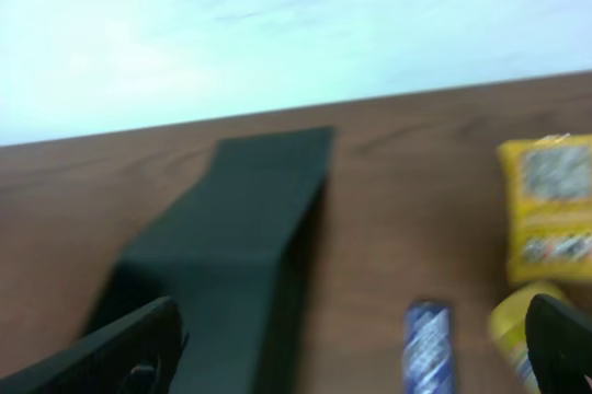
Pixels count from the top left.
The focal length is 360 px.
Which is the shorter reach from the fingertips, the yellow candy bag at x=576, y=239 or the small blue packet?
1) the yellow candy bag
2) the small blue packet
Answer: 2
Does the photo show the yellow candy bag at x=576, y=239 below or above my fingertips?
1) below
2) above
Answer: 2
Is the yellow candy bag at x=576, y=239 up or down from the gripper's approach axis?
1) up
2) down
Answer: 2
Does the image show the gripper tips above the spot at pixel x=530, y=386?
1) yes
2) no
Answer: 1
